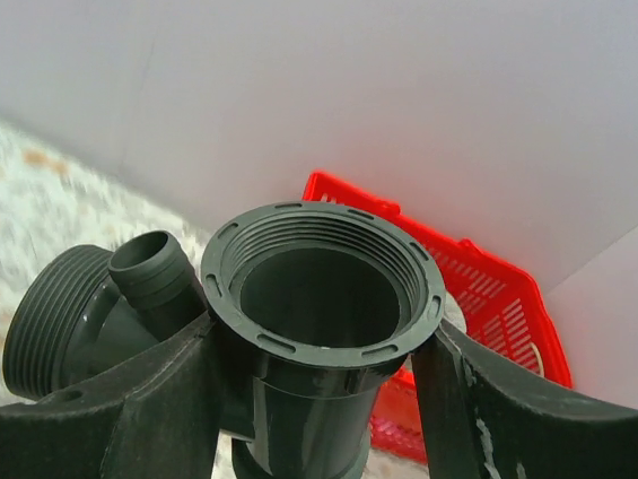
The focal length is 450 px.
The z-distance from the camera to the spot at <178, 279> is 13.8 centimetres.
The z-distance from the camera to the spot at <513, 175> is 68.3 centimetres.
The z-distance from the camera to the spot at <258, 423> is 13.7 centimetres.
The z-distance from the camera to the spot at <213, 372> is 11.8 centimetres.
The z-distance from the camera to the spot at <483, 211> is 73.0 centimetres.
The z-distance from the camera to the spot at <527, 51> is 57.9 centimetres.
